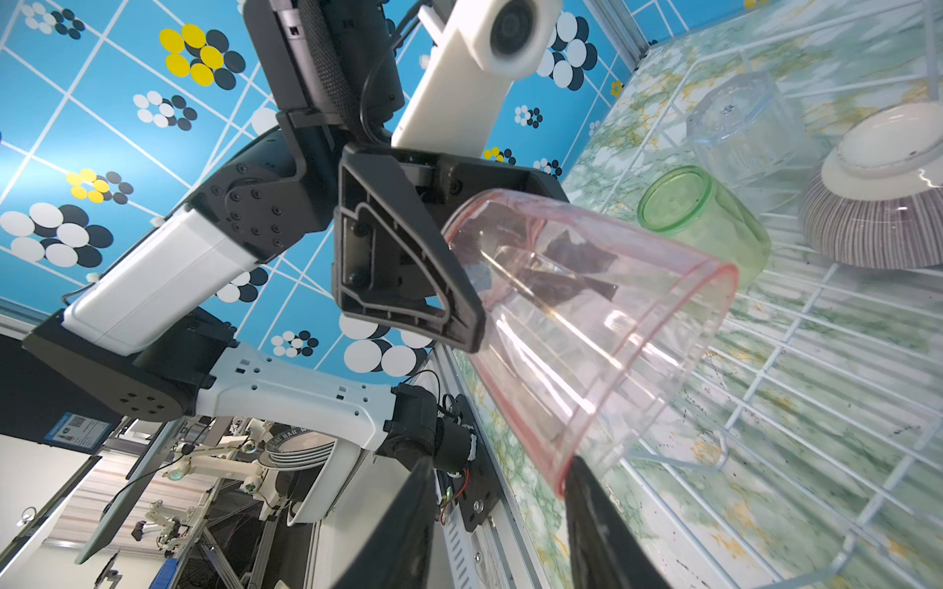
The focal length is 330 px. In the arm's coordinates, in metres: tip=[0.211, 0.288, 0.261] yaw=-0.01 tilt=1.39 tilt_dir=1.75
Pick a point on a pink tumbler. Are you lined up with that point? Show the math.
Pink tumbler: at (653, 301)
Going straight down, the gripper lands at: (777, 583)
Offset right in the picture ≈ 0.059 m, ignoring height (the point only appears left of the landing spot because of the viewpoint)
Offset up in the picture ≈ 0.018 m
Picture right, in the arm's axes = (cos(yaw), sin(yaw)) = (cos(-0.01), sin(-0.01)) = (1.000, -0.010)
Picture up, in the arm's axes = (-sin(yaw), cos(yaw)) = (0.010, 1.000)
Move = offset right × picture right + offset up × picture up = 0.059 × (1.000, -0.010) + 0.018 × (0.010, 1.000) = (0.059, 0.017) m
Target = tip + move = (0.211, 0.288) + (0.059, 0.017) = (0.270, 0.305) m
Length of the move = √(0.059² + 0.017²) = 0.061 m
Lined up (within 0.02 m)? 0.061 ≥ 0.02, so no
